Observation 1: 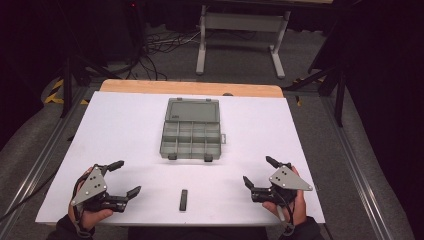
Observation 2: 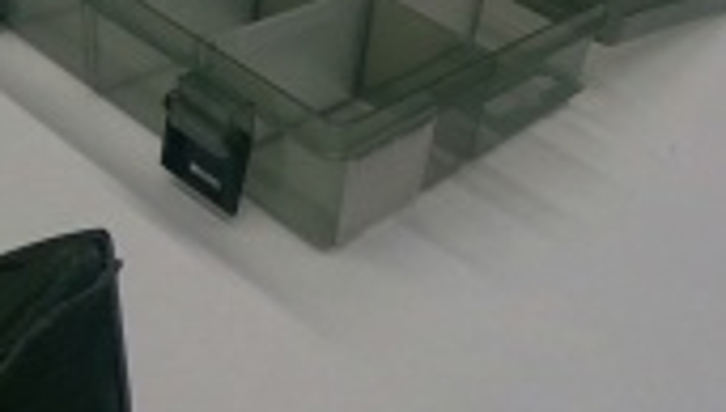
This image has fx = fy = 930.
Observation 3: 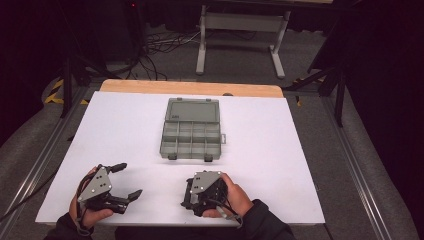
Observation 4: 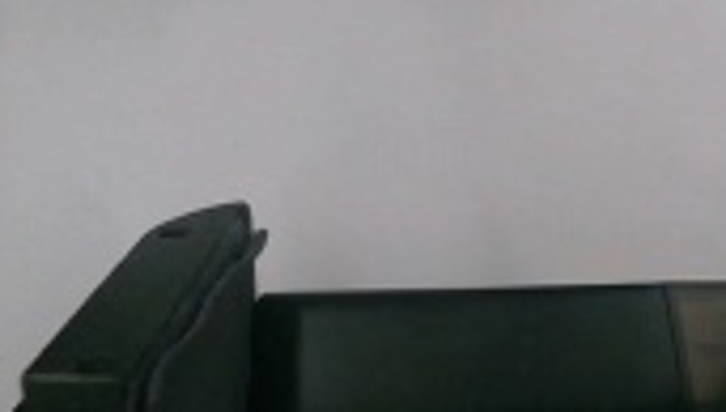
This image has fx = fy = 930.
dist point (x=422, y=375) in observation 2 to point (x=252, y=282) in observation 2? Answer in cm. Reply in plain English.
I'd say 5.0 centimetres.
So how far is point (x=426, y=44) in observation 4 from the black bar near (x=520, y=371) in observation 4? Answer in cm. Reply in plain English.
I get 9.7 centimetres.
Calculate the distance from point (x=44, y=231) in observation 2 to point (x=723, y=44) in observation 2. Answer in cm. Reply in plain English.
It comes to 28.5 centimetres.
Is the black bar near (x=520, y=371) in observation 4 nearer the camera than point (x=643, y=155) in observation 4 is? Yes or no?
Yes.
